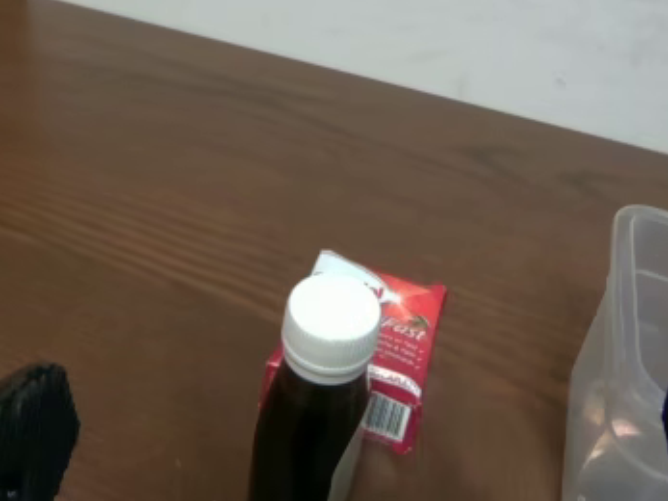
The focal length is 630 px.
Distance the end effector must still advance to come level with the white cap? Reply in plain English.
Counting only the direction the gripper points, the white cap is ahead of the jaw tips by 77 mm.
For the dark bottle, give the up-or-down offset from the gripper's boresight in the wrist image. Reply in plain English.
In tool coordinates, the vertical delta from the gripper's pointing axis to the dark bottle is 84 mm down.
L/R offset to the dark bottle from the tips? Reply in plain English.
With respect to the gripper tips, the lateral displacement of the dark bottle is 14 mm left.
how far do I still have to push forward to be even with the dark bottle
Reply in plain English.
Counting only the direction the gripper points, the dark bottle is ahead of the jaw tips by 69 mm.
